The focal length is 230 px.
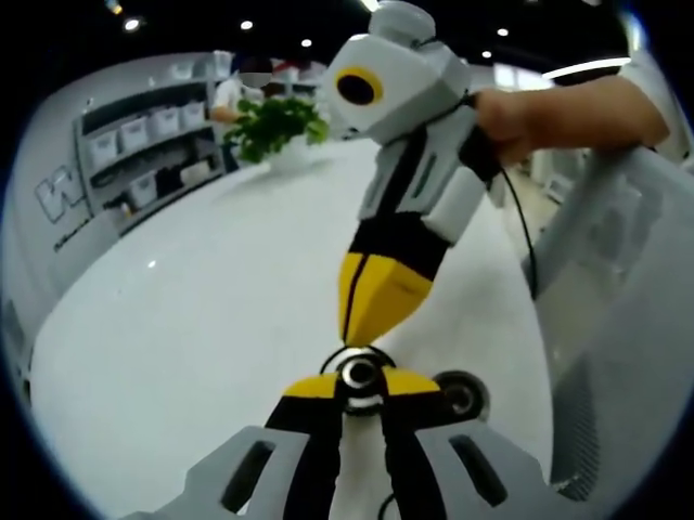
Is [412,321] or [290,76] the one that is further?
[290,76]

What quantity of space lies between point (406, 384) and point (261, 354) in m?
0.119

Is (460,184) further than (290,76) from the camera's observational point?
No

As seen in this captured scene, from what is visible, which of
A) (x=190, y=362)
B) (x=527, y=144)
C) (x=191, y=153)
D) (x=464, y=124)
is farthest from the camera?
(x=191, y=153)

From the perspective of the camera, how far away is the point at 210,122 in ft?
5.195

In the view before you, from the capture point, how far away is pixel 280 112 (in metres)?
0.564

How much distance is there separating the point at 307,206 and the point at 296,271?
0.207 m

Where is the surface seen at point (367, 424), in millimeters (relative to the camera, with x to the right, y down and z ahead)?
(7, 93, 112)

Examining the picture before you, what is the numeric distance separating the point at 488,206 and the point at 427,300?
269 mm

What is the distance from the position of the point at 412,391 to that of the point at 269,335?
133 millimetres

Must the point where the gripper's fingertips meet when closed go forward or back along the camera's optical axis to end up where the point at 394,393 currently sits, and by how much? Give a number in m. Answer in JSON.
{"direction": "back", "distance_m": 0.033}

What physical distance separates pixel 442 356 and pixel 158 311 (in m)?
0.313

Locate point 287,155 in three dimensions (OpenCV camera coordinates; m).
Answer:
(-0.219, -0.365, 0.673)

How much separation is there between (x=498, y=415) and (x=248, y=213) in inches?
19.43

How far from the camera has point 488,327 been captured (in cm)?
15.6

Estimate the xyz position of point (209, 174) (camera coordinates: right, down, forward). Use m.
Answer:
(-1.531, -0.967, 1.949)

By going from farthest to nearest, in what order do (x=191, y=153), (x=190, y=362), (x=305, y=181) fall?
1. (x=191, y=153)
2. (x=305, y=181)
3. (x=190, y=362)

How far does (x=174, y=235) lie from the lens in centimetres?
41.9

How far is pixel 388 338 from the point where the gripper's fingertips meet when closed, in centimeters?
5.3

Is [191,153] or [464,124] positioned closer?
[464,124]

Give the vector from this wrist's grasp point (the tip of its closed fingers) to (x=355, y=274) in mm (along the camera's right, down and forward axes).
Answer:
(-3, -54, 1)

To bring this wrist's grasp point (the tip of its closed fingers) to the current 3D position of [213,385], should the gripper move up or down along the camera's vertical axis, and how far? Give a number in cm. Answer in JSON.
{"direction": "down", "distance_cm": 3.3}

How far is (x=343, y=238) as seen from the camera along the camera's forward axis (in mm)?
294

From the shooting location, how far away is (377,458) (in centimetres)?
9.3

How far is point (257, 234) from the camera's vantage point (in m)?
0.339

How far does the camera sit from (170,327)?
7.29 inches

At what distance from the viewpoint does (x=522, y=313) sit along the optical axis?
0.159 meters
